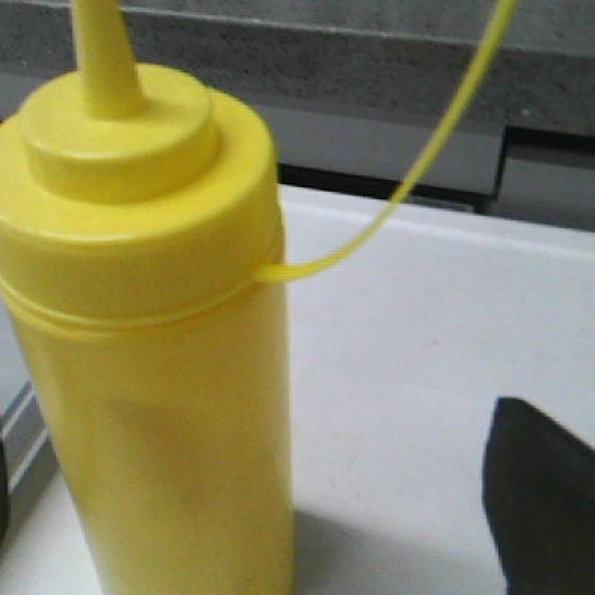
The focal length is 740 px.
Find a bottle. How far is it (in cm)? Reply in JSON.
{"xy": [126, 184], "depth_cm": 13.1}
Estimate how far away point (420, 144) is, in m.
0.401
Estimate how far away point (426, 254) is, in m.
0.376
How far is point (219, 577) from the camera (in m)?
0.188
